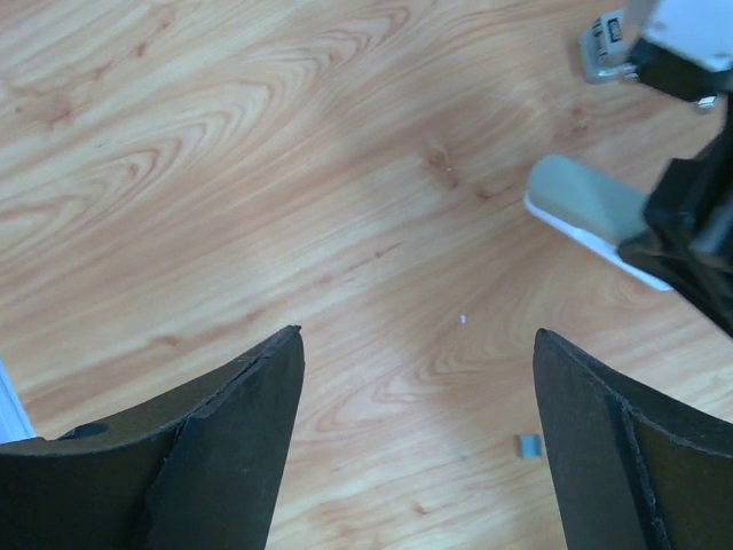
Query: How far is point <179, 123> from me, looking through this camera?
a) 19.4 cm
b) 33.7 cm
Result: b
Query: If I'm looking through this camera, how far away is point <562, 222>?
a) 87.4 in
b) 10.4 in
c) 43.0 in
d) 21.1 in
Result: b
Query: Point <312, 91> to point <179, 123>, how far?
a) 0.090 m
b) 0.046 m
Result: a
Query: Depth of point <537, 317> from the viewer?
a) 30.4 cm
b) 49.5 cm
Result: a
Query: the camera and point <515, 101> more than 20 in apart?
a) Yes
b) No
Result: b
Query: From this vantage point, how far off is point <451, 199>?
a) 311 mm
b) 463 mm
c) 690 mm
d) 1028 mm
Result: a
